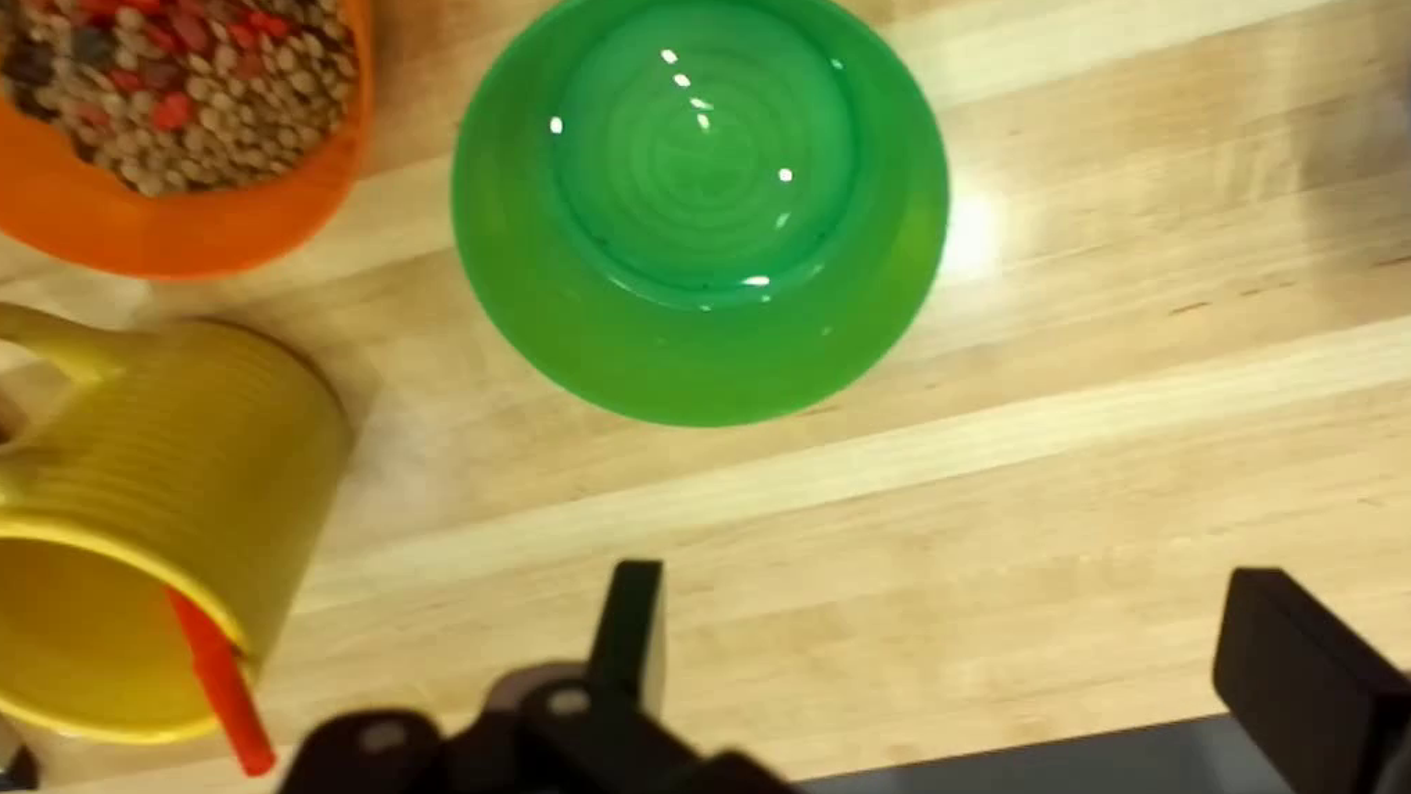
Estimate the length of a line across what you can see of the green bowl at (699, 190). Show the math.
Actual size ≈ 12.3 cm
Opposite edges: (453, 208), (947, 208)
Size in pixels = 947 − 453 = 494 px
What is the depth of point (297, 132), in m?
0.263
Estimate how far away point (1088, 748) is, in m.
0.477
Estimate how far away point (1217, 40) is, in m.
0.264
